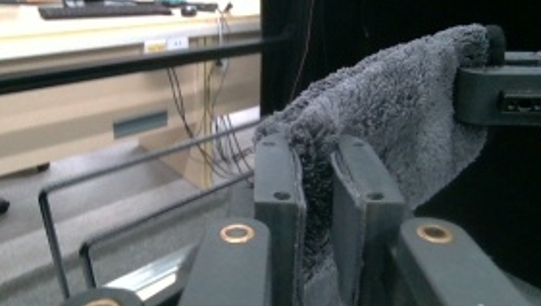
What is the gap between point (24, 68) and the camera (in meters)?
1.149

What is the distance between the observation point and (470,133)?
193mm

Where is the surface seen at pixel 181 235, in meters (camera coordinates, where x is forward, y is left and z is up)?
(1.565, 0.331, -0.308)

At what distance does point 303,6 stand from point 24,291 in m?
1.242

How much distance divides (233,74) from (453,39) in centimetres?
154.4

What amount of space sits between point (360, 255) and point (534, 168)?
125.9 centimetres

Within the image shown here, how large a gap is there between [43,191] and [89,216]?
1.531 meters

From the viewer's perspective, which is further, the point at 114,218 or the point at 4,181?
the point at 4,181

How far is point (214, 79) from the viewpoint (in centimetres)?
163.2

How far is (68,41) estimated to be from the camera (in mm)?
1209

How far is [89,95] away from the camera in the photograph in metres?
1.347

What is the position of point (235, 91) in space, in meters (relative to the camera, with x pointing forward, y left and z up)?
(1.726, 0.144, 0.256)

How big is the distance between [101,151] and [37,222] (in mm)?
570

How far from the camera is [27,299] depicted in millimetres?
1240

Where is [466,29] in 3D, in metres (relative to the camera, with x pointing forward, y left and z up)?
(0.179, -0.085, 0.053)

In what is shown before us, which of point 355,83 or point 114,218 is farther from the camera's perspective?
point 114,218

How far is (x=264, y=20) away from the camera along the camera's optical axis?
134.6 cm

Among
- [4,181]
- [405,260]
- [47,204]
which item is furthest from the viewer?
[4,181]

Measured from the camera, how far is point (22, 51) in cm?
113.1

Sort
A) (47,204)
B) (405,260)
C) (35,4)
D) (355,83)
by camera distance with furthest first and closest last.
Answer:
(35,4) → (47,204) → (355,83) → (405,260)

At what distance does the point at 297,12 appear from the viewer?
4.472 feet

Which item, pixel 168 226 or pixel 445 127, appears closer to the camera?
pixel 445 127

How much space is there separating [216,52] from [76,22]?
1.630 ft
